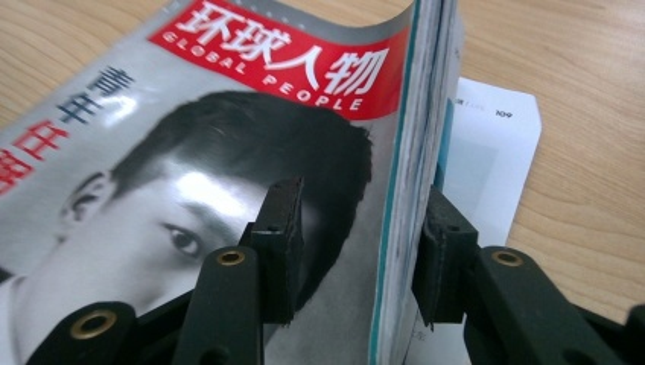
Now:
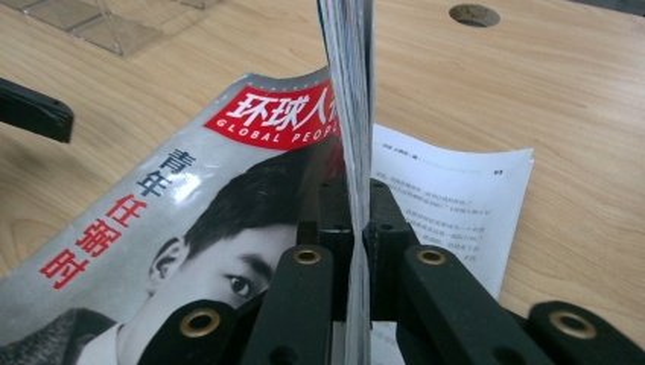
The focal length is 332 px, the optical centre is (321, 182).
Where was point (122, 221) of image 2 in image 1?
[35, 153]
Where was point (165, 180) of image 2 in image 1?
[93, 104]
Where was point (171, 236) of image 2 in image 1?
[94, 170]
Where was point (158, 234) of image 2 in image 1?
[79, 169]
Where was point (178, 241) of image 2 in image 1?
[103, 176]
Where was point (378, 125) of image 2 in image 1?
hidden
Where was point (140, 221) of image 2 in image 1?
[59, 153]
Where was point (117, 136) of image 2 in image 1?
[31, 57]
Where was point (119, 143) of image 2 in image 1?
[33, 66]
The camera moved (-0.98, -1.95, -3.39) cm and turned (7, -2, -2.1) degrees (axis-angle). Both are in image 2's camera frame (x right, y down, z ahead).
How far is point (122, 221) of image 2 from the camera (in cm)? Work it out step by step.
Same point in image 1: (35, 153)
Lens distortion: small
With the camera's turn undone = (35, 153) rotated by (-7, 2, 2.1) degrees = (56, 184)
Parallax in x = 56 - 122 = -66 px
Pixels from centre = 56 - 321 = -265 px
Depth = (focal length * move right - pixels from centre * move ahead) / parallax = (332 * (-0.98) - (-265) * (-3.39)) / (-66) = (-325.36 - 898.35) / (-66) = -1223.71 / (-66) = 18.5 cm
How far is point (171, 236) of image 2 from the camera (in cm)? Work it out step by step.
Same point in image 1: (94, 170)
Lens distortion: small
With the camera's turn undone = (94, 170) rotated by (-7, 2, 2.1) degrees = (110, 202)
Parallax in x = 110 - 171 = -61 px
Pixels from centre = 110 - 321 = -211 px
Depth = (focal length * move right - pixels from centre * move ahead) / parallax = (332 * (-0.98) - (-211) * (-3.39)) / (-61) = (-325.36 - 715.29) / (-61) = -1040.65 / (-61) = 17.1 cm
